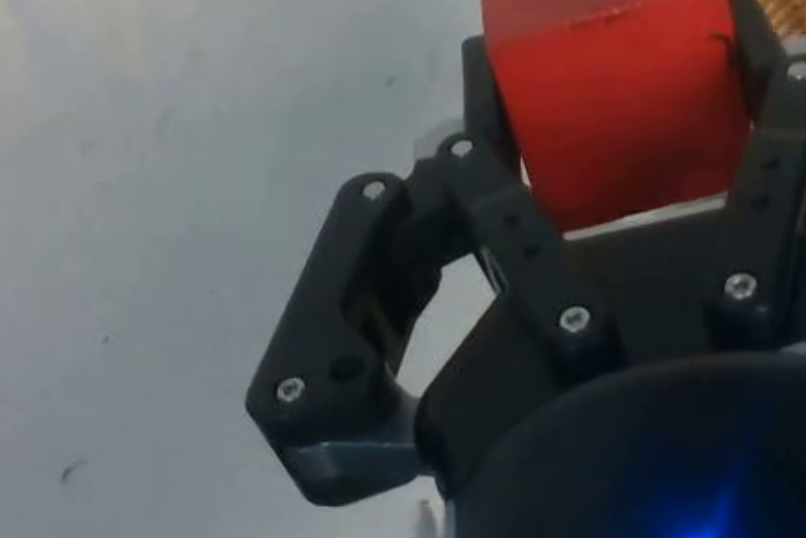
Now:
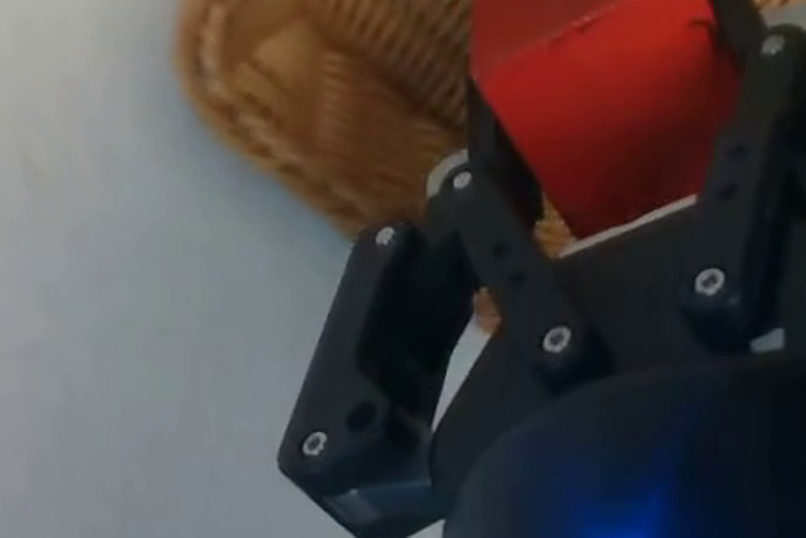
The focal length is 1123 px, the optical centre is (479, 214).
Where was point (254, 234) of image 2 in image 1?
hidden
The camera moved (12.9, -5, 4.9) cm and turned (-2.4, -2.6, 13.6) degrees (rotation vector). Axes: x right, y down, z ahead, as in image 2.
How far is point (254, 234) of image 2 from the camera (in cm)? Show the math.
Same point in image 1: hidden, so can't triangulate
Depth ≈ 38.6 cm
